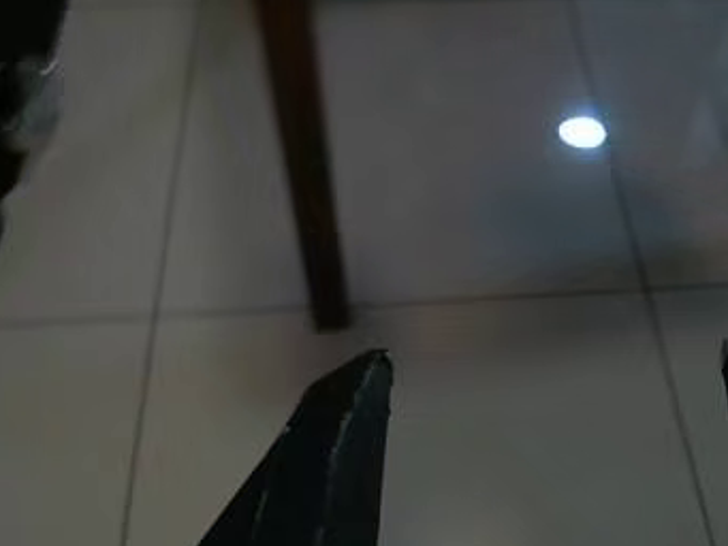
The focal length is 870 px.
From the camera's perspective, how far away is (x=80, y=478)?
0.870 meters

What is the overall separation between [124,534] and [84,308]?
255 millimetres

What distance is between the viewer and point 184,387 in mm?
914

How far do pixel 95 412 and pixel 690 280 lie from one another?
654mm

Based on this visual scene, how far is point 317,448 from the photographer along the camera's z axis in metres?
0.085

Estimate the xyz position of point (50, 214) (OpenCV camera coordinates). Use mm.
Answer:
(-354, -67, 1041)

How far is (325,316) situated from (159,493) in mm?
234

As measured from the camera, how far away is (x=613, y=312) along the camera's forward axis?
36.78 inches

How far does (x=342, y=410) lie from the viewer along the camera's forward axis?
0.301ft

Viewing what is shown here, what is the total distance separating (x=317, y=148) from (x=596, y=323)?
38.0 cm

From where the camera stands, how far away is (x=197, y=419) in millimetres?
895

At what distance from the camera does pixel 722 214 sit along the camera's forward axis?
1010 millimetres

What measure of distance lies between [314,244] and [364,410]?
2.428 ft

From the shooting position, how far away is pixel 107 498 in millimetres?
858

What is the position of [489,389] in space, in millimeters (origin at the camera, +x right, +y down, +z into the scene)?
(131, 120, 890)

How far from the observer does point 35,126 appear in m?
1.078

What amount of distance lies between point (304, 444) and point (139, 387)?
0.865m

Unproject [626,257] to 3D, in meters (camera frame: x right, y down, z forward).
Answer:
(0.305, -0.019, 0.978)
